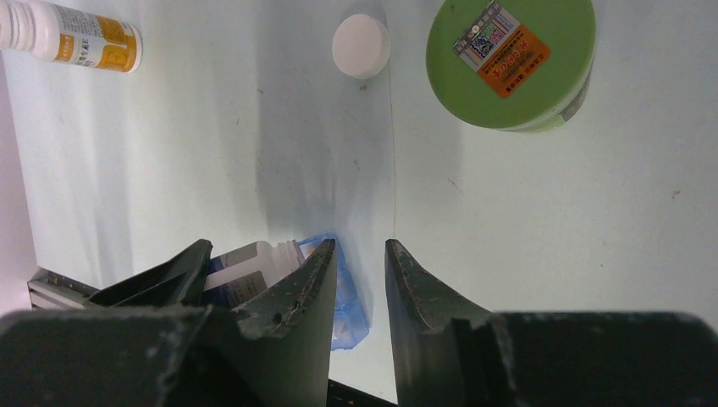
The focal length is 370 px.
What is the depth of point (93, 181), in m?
0.473
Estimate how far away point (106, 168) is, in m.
0.451
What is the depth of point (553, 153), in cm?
19.9
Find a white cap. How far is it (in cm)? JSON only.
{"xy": [360, 46], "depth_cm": 24.1}
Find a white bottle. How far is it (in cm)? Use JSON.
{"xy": [68, 36], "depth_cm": 32.0}
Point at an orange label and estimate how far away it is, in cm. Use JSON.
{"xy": [521, 54], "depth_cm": 10.7}
